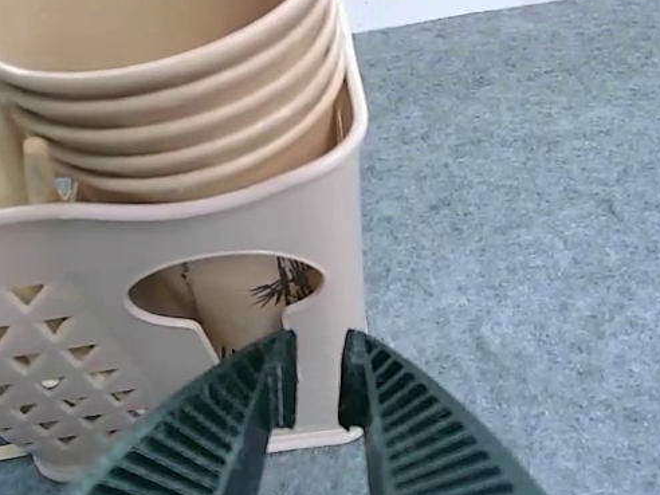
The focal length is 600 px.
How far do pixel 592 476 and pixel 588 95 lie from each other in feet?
0.83

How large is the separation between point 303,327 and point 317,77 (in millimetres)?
80

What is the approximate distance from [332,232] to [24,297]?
0.268ft

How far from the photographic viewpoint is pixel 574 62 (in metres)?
0.42

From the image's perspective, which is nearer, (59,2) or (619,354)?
(59,2)

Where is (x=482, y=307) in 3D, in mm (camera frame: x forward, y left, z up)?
(286, -72, -28)

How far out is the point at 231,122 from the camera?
4.56 inches

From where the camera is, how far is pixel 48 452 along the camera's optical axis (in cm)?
23.1

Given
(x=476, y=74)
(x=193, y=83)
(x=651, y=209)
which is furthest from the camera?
(x=476, y=74)

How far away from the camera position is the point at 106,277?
146mm

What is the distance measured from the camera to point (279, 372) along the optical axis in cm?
12.2

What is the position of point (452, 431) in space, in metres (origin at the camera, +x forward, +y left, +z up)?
(0.101, -0.020, -0.031)

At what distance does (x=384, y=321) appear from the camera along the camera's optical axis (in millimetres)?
286

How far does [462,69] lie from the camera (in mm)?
425

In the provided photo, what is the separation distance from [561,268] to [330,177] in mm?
202

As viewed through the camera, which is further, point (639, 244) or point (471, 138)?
point (471, 138)

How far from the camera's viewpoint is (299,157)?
0.432ft
